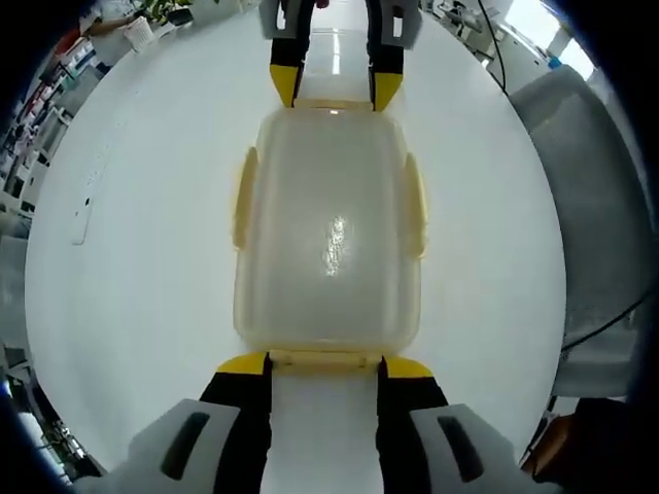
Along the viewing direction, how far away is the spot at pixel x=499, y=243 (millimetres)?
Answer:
That's 135 millimetres.
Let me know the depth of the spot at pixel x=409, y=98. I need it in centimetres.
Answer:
Estimated at 15.9 centimetres.
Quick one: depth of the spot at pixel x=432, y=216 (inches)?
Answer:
The depth is 5.4 inches.
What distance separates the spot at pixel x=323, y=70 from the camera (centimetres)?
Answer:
It's about 16.5 centimetres away.
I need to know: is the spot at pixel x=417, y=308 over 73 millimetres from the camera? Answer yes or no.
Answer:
yes
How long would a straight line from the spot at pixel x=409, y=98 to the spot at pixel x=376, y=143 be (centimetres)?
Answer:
That's roughly 8.7 centimetres.
